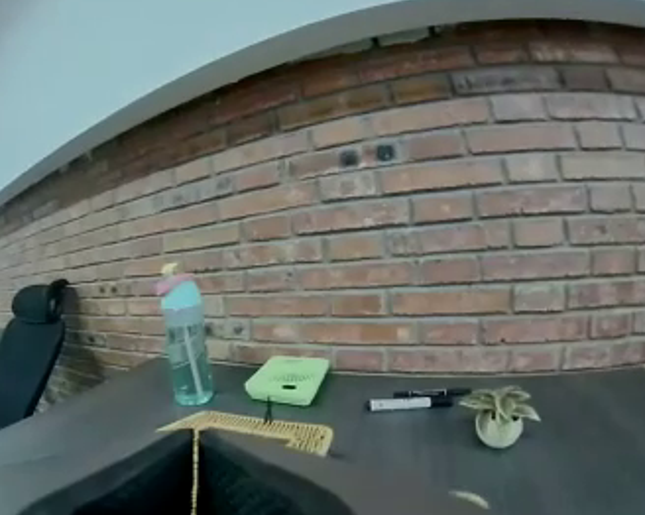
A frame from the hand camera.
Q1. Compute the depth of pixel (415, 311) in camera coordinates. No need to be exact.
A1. approx. 25 in

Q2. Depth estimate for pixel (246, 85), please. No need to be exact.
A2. approx. 26 in

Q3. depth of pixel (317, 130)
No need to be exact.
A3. approx. 25 in

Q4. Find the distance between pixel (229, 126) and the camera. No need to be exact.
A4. approx. 27 in

